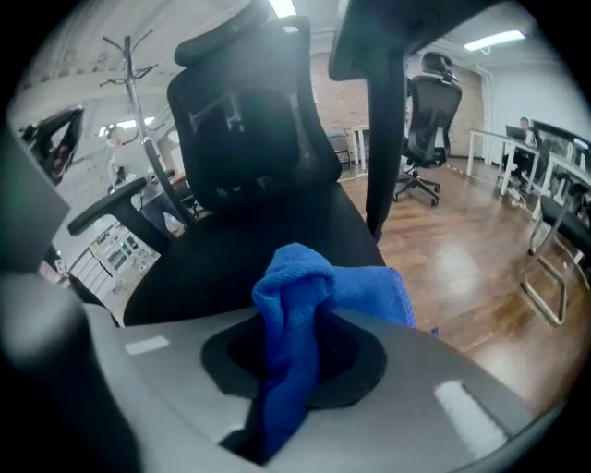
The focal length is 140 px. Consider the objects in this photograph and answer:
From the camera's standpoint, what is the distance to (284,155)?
320 mm

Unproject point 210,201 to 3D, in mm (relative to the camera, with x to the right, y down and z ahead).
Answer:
(-291, -108, 418)

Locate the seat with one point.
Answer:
(250, 249)

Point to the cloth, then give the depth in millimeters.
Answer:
(314, 295), 86 millimeters

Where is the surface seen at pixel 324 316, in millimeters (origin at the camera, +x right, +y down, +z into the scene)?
(17, 51, 79)

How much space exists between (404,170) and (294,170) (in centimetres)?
167.3

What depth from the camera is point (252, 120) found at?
27.8cm

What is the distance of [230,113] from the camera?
0.897 ft

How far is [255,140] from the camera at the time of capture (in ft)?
0.991

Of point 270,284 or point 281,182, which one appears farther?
point 281,182

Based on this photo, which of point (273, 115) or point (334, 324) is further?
point (273, 115)

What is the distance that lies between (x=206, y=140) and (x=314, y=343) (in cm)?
48.5

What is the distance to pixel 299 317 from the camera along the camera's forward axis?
0.081 meters

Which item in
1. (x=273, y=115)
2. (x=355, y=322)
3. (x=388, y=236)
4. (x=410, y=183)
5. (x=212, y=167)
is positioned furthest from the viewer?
(x=410, y=183)

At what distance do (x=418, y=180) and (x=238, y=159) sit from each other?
1657 mm

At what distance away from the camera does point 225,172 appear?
0.352 metres

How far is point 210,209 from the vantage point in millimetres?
437

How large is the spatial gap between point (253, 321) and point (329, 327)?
0.045m

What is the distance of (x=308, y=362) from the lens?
0.074 m
